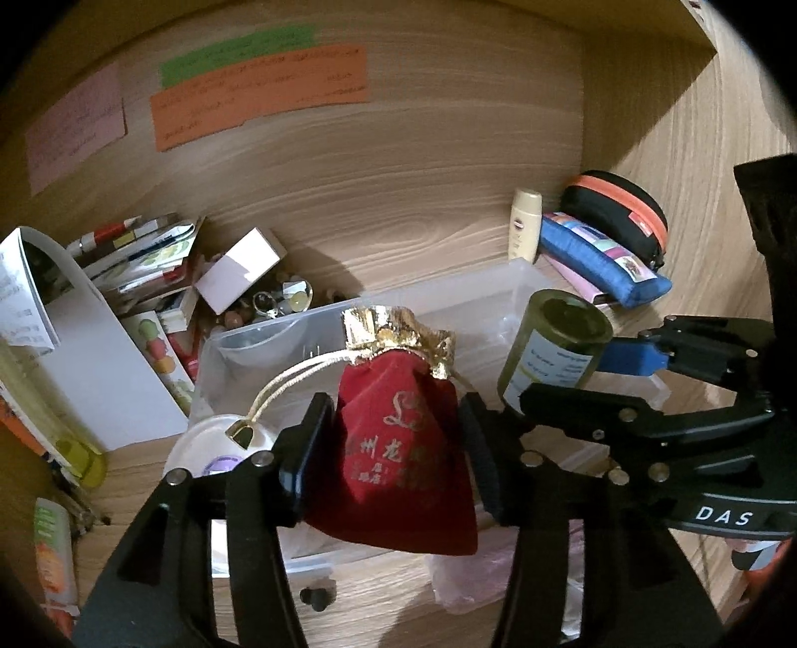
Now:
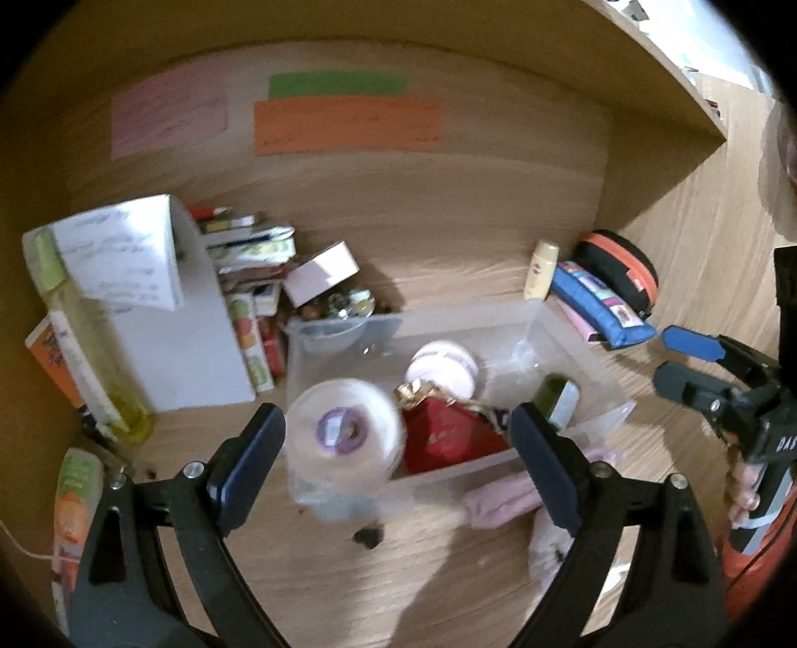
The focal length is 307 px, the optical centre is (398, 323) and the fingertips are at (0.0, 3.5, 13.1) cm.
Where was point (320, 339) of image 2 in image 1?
[247, 350]
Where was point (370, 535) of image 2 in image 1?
[318, 594]
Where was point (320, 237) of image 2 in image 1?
[245, 227]
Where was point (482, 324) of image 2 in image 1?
[450, 302]
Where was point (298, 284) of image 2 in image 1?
[214, 288]
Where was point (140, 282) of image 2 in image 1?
[29, 325]
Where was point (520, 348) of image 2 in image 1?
[506, 325]
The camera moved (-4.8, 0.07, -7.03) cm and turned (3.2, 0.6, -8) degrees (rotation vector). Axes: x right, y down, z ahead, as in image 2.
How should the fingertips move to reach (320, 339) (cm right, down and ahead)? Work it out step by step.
Match in image 1: (247, 350)
Lens distortion: too large to triangulate
Depth ≈ 28.3 cm
Right of the camera ≈ -7.4 cm
Down from the camera ≈ 1.6 cm
From the fingertips = (right, down, depth) − fingertips = (-7.4, 1.6, 28.3) − (0.0, 3.5, 13.1) = (-7.4, -1.9, 15.2) cm
If I closed now, would that point be between the fingertips? no
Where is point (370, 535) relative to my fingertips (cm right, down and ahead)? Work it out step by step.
Match in image 1: (318, 594)
Lens distortion: too large to triangulate
Depth ≈ 17.9 cm
Right of the camera ≈ -2.0 cm
Down from the camera ≈ 15.0 cm
From the fingertips = (right, down, depth) − fingertips = (-2.0, 15.0, 17.9) − (0.0, 3.5, 13.1) = (-2.0, 11.5, 4.8) cm
If I closed now, would that point be between the fingertips? no
